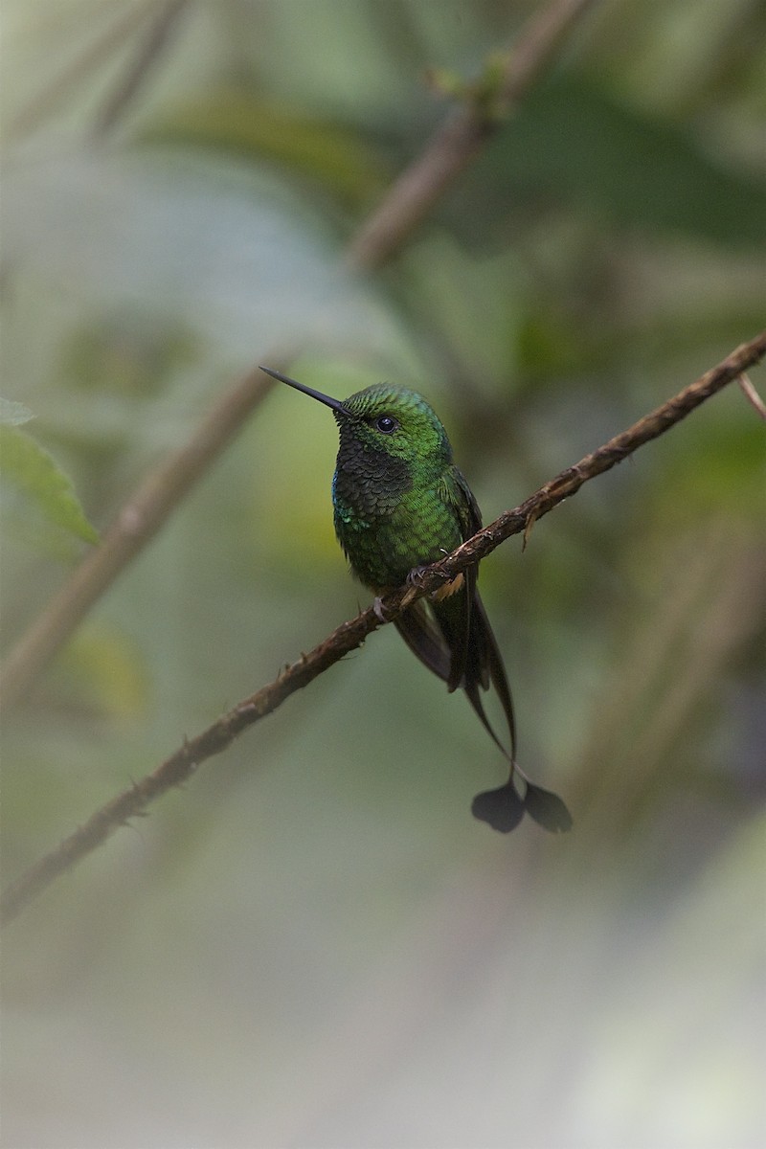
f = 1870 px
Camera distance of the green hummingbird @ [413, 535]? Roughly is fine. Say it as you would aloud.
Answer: Thirty-three centimetres
